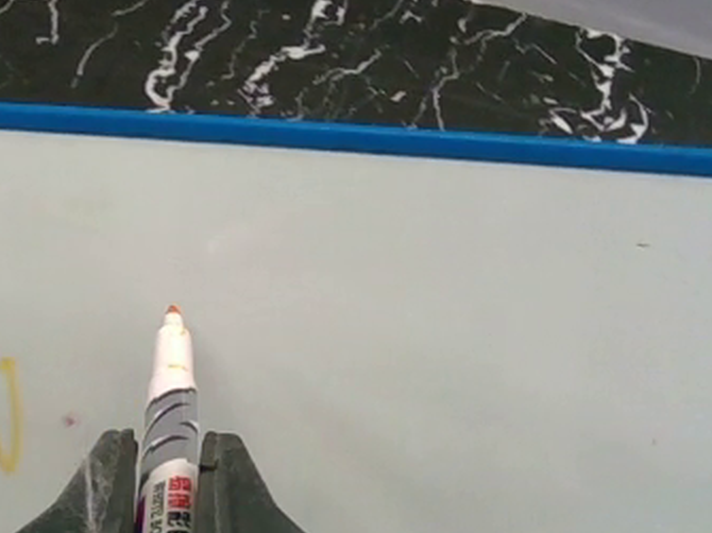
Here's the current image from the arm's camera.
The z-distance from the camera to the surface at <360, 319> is 228 millimeters.
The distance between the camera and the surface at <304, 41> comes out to 518 millimeters.
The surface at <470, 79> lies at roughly 507 millimeters from the camera.
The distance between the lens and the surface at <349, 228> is 221 millimeters.
